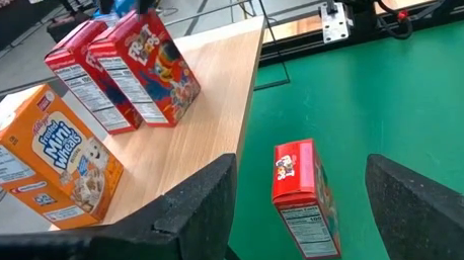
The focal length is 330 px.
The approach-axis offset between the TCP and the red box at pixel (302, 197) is 15 cm.
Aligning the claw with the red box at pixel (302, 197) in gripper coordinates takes 2 cm right and 12 cm down.
